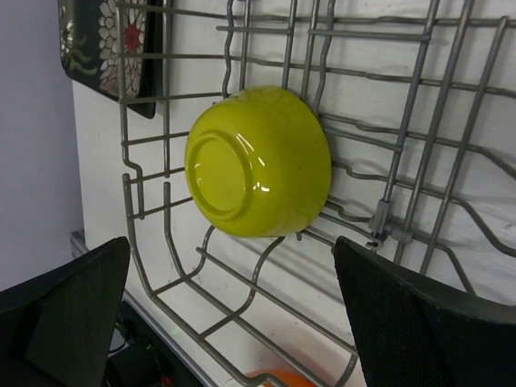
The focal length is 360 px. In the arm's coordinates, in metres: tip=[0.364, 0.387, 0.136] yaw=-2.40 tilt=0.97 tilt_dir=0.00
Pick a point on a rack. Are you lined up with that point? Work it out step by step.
Rack: at (394, 228)
Where the gripper would land if lowered vertically: (366, 182)
Error right in the picture ≈ 0.022 m
Error up in the picture ≈ -0.025 m
Picture right, in the arm's axes = (cos(yaw), sin(yaw)) = (cos(-2.40), sin(-2.40)) = (-0.737, -0.675)
Picture up, in the arm's axes = (-sin(yaw), cos(yaw)) = (0.675, -0.737)
Move = error right × picture right + error up × picture up = 0.022 × (-0.737, -0.675) + (-0.025) × (0.675, -0.737) = (-0.033, 0.004) m
Goal = tip + move = (0.364, 0.387) + (-0.033, 0.004) = (0.331, 0.391) m
Length of the move = √((-0.033)² + 0.004²) = 0.033 m
Lined up (within 0.02 m)? 0.033 ≥ 0.02, so no
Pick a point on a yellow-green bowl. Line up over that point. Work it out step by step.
Yellow-green bowl: at (258, 159)
Where the gripper would land if lowered vertically: (366, 182)
Error right in the picture ≈ -0.040 m
Error up in the picture ≈ 0.017 m
Picture right, in the arm's axes = (cos(yaw), sin(yaw)) = (cos(-2.40), sin(-2.40)) = (-0.737, -0.675)
Picture up, in the arm's axes = (-sin(yaw), cos(yaw)) = (0.675, -0.737)
Move = error right × picture right + error up × picture up = -0.040 × (-0.737, -0.675) + 0.017 × (0.675, -0.737) = (0.041, 0.014) m
Goal = tip + move = (0.364, 0.387) + (0.041, 0.014) = (0.405, 0.401) m
Length of the move = √(0.041² + 0.014²) = 0.043 m
Lined up before the move (within 0.02 m)? 0.043 ≥ 0.02, so no
